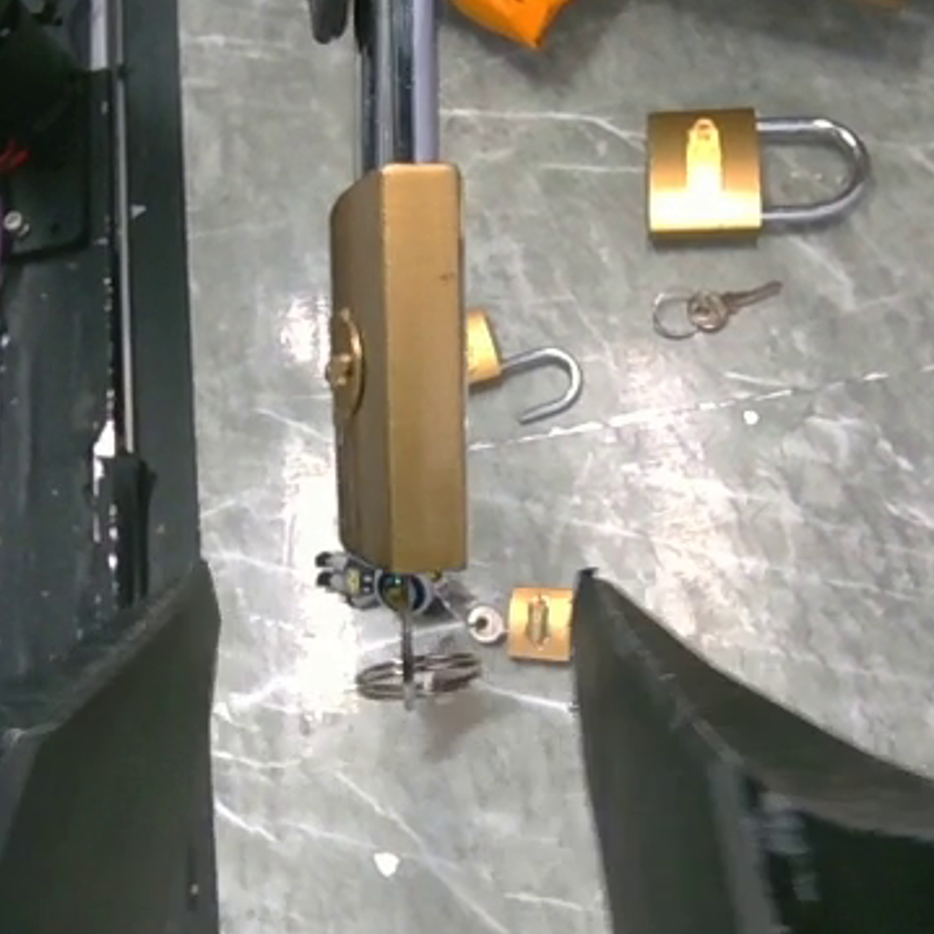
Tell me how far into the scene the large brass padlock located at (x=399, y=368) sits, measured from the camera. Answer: 4.4 in
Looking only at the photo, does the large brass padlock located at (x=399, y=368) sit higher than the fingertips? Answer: yes
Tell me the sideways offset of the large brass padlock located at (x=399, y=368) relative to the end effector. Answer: right: 0.1 in
